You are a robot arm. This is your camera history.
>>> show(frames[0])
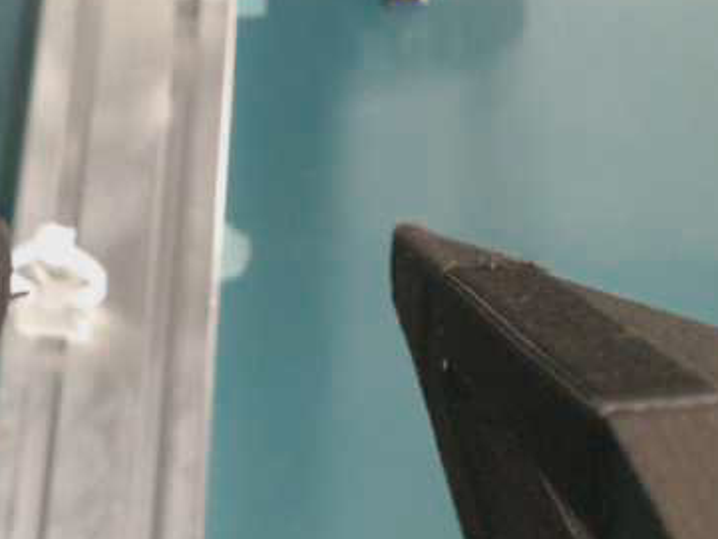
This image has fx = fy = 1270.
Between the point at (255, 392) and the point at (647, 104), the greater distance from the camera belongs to the point at (647, 104).
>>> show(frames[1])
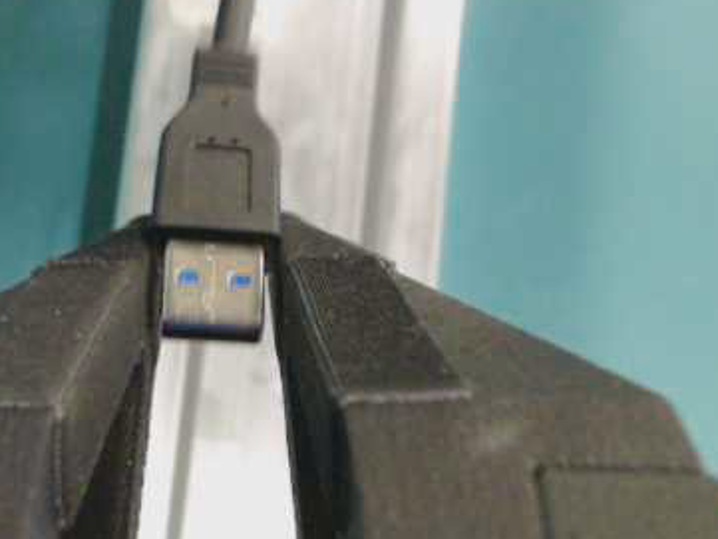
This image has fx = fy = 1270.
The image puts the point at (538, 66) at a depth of 27 cm.
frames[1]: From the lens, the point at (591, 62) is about 27 cm away.
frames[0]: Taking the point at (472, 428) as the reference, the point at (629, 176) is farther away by 28 cm.
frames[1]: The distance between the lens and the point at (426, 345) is 10 cm.
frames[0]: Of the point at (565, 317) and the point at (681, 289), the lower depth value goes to the point at (565, 317).
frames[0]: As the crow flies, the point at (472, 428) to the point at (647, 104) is 32 cm.
